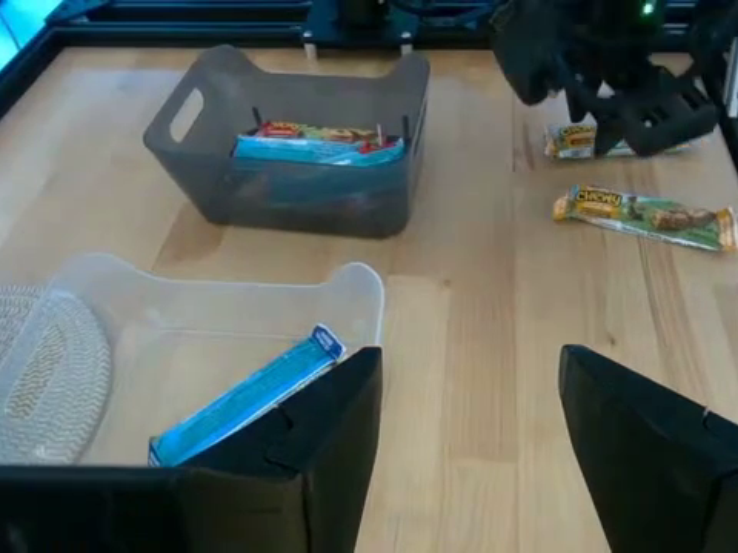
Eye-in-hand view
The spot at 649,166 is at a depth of 41.8 centimeters.
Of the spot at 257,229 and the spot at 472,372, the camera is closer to the spot at 472,372.
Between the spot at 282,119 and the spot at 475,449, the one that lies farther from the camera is the spot at 282,119.
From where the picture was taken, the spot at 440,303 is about 36.2 centimeters away.
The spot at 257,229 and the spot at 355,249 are 8.8 centimeters apart.
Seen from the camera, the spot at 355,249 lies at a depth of 40.1 centimeters.
